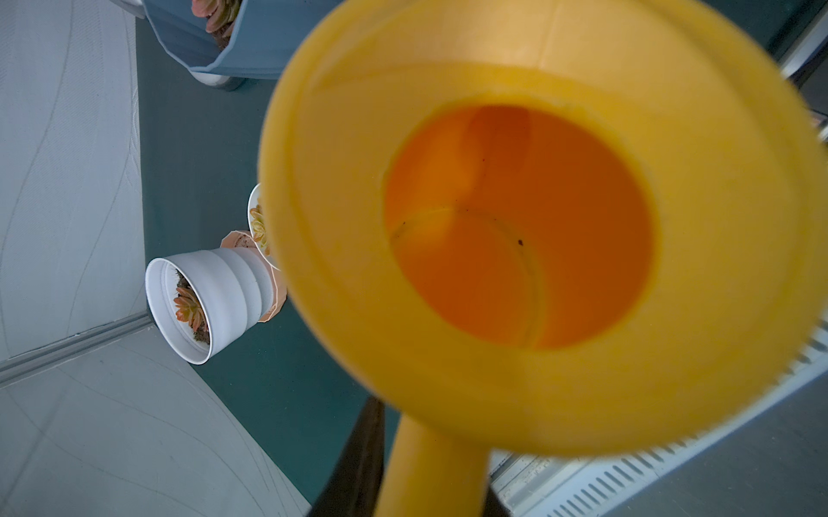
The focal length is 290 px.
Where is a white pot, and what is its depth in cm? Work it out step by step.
Pixel: (225, 273)
Opposite edges: (203, 250), (220, 350)
Size in pixels = √((220 - 203)² + (350 - 250)²) = 101 px
Physical size ≈ 11.5 cm
Depth = focal length × physical size / size in pixels = 290 × 11.5 / 101 = 33.0 cm
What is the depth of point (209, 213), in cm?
48.0
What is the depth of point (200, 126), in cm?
43.5
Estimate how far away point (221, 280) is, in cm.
34.1
